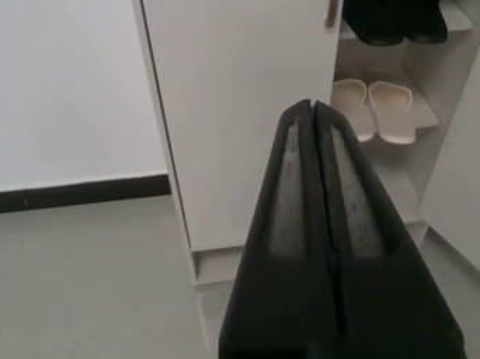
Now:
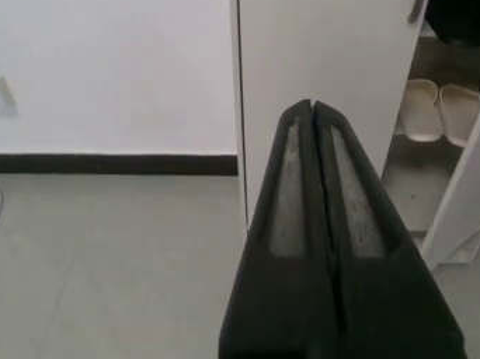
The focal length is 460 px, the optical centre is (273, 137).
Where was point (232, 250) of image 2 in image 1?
[178, 273]
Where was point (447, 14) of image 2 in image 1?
[364, 14]
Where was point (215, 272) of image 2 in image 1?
[162, 299]
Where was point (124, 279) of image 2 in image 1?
[64, 321]
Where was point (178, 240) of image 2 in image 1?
[120, 270]
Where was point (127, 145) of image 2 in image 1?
[53, 176]
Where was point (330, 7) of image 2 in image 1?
[244, 19]
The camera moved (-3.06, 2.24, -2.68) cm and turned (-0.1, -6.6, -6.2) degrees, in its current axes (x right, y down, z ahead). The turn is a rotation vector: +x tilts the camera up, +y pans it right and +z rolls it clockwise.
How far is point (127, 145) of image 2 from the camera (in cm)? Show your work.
Same point in image 1: (53, 176)
Lens distortion: small
Without the rotation = (53, 176) rotated by (0.1, 6.6, 6.2) degrees = (112, 153)
Disparity in x = 112 - 127 = -15 px
Pixels from centre = 112 - 273 = -161 px
Depth = (focal length · move right - pixels from centre · move ahead) / disparity = (460 · (-3.06) - (-161) · (-2.68)) / (-15) = (-1407.6 - 431.48) / (-15) = -1839.08 / (-15) = 122.6 cm
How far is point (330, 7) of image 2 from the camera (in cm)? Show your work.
Same point in image 1: (244, 19)
Lens distortion: small
Without the rotation = (244, 19) rotated by (0.1, 6.6, 6.2) degrees = (310, 18)
Disparity in x = 310 - 330 = -20 px
Pixels from centre = 310 - 273 = 37 px
Depth = (focal length · move right - pixels from centre · move ahead) / disparity = (460 · (-3.06) - 37 · (-2.68)) / (-20) = (-1407.6 - (-99.16)) / (-20) = -1308.44 / (-20) = 65.4 cm
